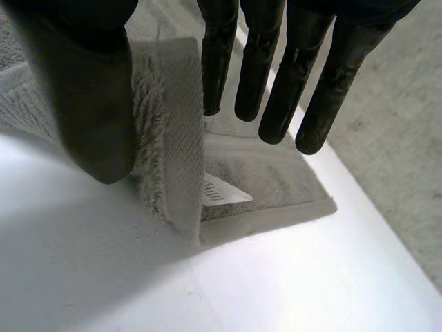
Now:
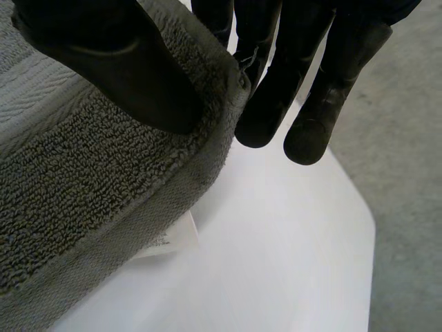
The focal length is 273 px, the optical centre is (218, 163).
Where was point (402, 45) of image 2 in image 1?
out of view
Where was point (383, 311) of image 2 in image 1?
out of view
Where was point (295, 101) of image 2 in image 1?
[366, 195]
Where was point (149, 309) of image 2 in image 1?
out of view
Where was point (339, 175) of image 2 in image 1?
[421, 275]
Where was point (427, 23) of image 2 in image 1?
out of view
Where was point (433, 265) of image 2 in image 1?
out of view
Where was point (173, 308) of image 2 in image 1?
out of view
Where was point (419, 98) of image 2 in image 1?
out of view
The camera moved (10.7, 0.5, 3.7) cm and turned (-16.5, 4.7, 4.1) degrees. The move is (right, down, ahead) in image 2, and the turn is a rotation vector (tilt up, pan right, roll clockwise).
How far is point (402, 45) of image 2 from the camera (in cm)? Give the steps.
In image 1: out of view, so can't triangulate
Estimated depth ≈ 45.0 cm
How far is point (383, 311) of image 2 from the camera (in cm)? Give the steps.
In image 1: out of view, so can't triangulate
Estimated depth ≈ 65.3 cm
